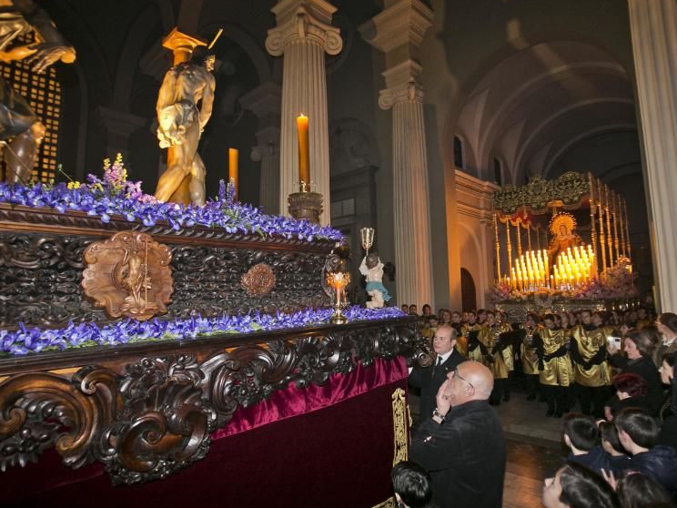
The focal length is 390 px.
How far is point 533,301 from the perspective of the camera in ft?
42.3

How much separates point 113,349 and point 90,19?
550 inches

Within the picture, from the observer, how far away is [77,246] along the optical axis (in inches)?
90.4

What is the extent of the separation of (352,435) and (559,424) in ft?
13.6

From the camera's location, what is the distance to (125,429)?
185cm

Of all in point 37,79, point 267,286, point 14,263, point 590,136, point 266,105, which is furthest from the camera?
point 590,136

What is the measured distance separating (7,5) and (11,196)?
5.22 feet

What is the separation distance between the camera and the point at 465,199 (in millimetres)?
14526

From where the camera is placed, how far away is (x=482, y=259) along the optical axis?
14.9 metres

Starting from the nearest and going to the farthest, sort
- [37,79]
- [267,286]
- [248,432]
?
[248,432] < [267,286] < [37,79]

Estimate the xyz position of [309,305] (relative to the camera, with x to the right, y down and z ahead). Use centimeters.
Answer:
(-25, 46, 354)

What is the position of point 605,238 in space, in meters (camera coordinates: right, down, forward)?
(11.74, -0.66, 16.57)

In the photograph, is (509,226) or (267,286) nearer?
(267,286)

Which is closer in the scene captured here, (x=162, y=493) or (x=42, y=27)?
(x=162, y=493)

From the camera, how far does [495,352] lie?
743cm

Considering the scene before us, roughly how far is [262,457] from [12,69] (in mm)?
10799

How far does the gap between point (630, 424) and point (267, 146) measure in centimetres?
1338

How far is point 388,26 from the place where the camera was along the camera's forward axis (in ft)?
35.6

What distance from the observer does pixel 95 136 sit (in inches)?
497

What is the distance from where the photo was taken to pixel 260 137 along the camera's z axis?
14.2 meters

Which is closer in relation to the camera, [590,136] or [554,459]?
[554,459]

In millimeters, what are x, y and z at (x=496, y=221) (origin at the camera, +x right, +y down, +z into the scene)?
(6138, -1256, 14771)

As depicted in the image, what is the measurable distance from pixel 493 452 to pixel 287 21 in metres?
7.76
